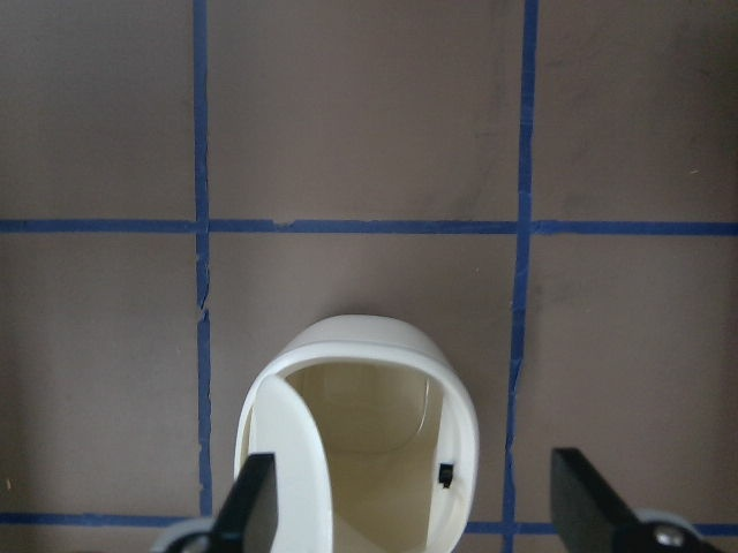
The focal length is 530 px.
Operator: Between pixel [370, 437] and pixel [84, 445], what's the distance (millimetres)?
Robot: Looks like 230 millimetres.
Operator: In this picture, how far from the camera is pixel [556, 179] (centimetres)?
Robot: Roughly 39.6 centimetres.
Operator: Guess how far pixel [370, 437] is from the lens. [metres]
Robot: That's 0.414 metres.
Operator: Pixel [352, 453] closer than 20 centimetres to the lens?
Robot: no
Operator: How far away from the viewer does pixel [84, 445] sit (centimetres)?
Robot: I'd say 42.7 centimetres.
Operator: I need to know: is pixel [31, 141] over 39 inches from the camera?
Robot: no
